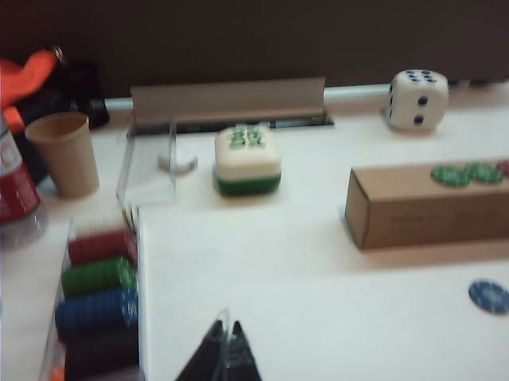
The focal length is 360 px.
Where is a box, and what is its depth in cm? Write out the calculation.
Position in the image: (398, 206)
Opposite edges: (424, 165), (430, 243)
Size in the image = sqrt((430 - 424)^2 + (243 - 165)^2) = 78 px
Physical size ≈ 8.8 cm
Depth = focal length * physical size / size in the image = 360 * 8.8 / 78 = 40.6 cm
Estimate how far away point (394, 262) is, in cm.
38.7
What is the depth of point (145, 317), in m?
0.335
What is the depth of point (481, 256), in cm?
39.1
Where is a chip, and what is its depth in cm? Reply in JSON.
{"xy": [490, 297], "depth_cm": 34.6}
